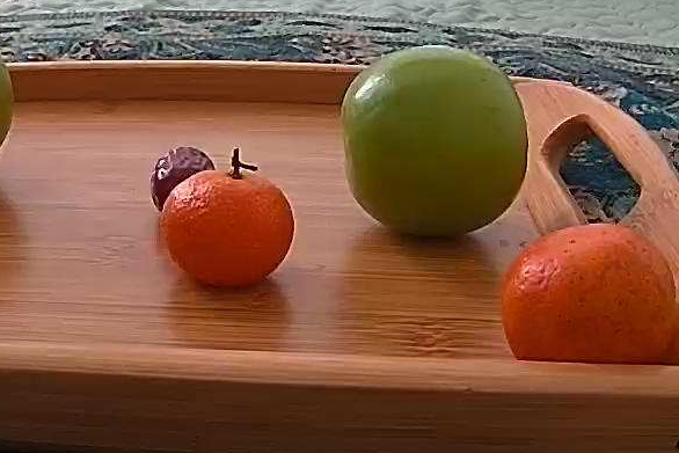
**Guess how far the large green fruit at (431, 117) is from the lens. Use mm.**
239 millimeters

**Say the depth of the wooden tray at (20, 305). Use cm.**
22.6 centimeters

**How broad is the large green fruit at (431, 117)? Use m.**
0.053 meters

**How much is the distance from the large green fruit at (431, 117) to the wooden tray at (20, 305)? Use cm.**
12.5 centimeters

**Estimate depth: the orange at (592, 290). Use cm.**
18.4 centimeters

